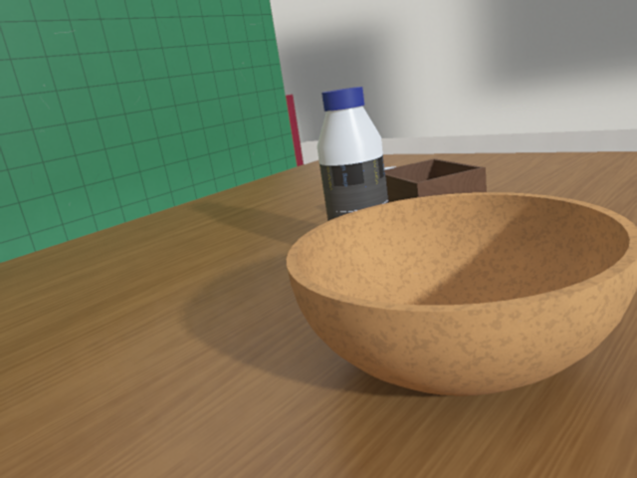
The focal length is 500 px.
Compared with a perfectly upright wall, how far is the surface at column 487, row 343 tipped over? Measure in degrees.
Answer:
9°
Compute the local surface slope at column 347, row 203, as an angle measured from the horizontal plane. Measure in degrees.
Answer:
90°
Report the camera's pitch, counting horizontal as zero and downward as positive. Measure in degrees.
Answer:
18°
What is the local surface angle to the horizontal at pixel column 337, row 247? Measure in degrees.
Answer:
81°
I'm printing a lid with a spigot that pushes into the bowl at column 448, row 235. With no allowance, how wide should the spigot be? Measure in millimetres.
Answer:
138 mm
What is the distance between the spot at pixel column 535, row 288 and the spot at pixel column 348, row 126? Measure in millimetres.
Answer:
168 mm
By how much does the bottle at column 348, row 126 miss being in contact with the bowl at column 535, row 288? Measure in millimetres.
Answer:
71 mm
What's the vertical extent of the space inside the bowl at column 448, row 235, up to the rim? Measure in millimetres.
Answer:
57 mm
